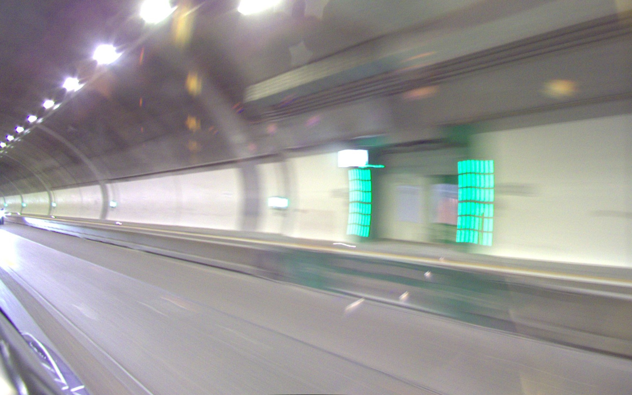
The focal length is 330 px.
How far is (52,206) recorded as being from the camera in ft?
135

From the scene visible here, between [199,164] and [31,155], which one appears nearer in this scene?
[199,164]

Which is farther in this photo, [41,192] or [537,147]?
[41,192]

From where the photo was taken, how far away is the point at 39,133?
2629 cm

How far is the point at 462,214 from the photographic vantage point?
9734 mm

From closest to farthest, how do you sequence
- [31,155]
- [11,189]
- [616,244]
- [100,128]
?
1. [616,244]
2. [100,128]
3. [31,155]
4. [11,189]

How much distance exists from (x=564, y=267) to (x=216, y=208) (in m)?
14.5

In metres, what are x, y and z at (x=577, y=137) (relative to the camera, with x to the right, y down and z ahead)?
(5.67, -1.22, 7.00)

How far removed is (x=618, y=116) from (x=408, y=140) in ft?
14.4

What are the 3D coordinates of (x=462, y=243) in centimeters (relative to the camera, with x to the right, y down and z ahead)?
(447, 135, 969)

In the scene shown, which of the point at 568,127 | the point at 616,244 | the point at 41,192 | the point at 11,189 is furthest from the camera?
the point at 11,189

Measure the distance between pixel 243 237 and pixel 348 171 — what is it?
197 inches

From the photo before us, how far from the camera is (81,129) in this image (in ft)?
73.5

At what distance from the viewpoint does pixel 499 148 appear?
7981mm

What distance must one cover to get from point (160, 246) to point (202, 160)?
858 centimetres

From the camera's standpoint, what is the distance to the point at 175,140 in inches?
690

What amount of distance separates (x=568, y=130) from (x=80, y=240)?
54.1 feet

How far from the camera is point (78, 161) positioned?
2811 centimetres

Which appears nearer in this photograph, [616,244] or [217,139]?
[616,244]

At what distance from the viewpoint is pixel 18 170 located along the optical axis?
42.4 m

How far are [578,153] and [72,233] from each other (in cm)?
1860

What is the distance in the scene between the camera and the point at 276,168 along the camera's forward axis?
544 inches

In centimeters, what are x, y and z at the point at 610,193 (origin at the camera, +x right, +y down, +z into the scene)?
(615, -5, 675)
